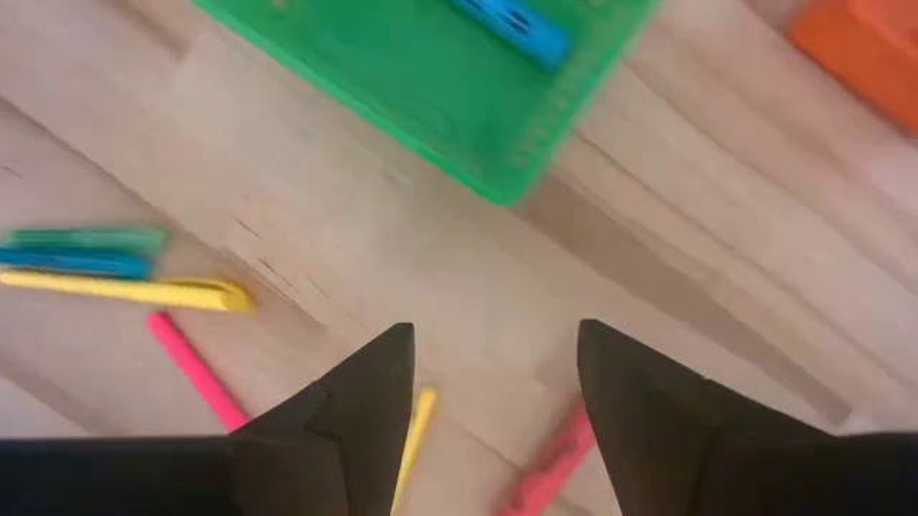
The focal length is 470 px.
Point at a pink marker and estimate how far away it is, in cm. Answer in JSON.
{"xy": [562, 456], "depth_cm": 24.7}
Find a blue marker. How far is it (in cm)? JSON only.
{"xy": [511, 20], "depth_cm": 20.5}
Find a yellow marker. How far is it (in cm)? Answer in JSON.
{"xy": [195, 293], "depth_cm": 24.3}
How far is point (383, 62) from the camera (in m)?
0.226
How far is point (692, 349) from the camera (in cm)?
24.9
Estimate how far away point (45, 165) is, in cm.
24.4
